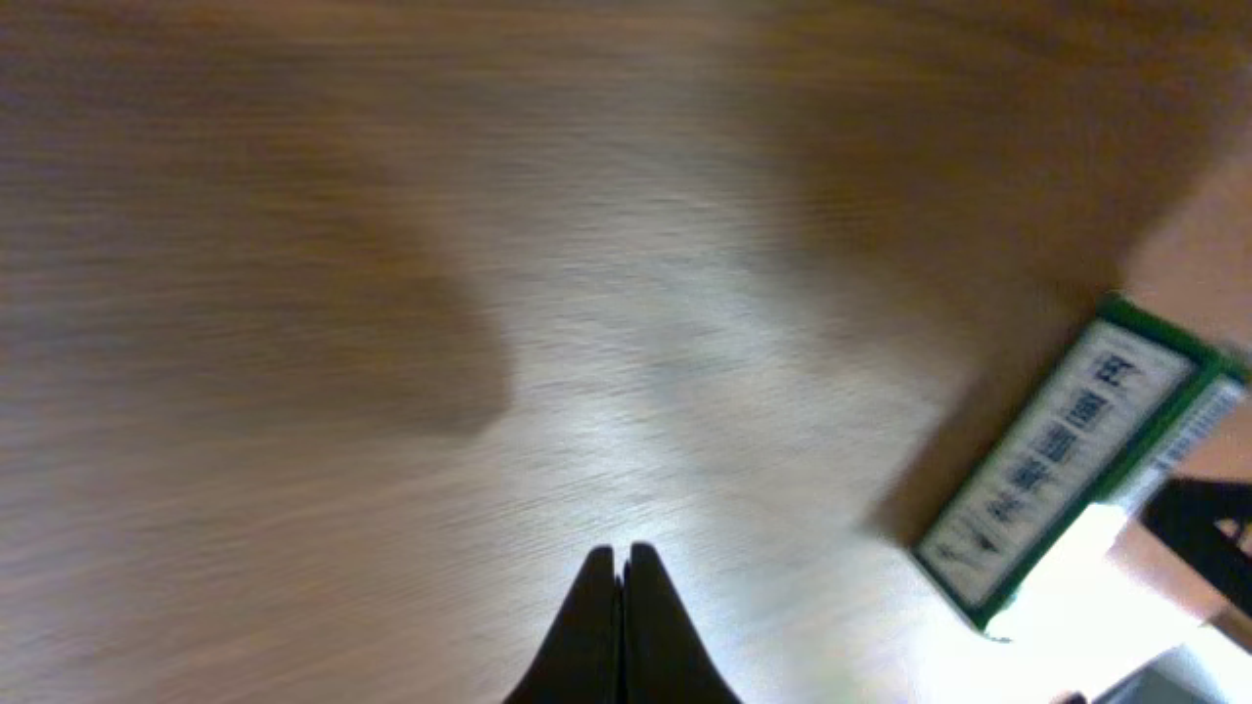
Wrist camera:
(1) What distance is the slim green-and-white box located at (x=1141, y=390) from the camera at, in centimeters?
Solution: 16.3 cm
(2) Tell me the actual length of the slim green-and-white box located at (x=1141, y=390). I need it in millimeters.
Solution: 96 mm
